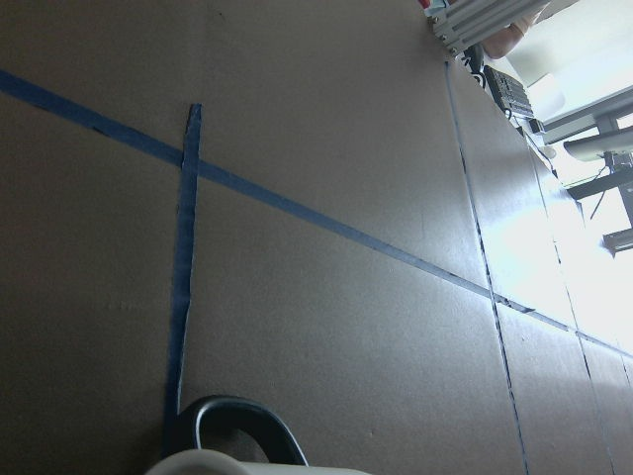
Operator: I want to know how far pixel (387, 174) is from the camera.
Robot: 16.2 in
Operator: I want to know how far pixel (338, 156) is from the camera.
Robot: 14.0 in
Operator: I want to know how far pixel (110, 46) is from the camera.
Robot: 8.9 in
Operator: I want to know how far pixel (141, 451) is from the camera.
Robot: 7.1 in
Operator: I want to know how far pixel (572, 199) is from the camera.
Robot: 44.3 in
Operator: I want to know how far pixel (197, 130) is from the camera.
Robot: 9.9 in
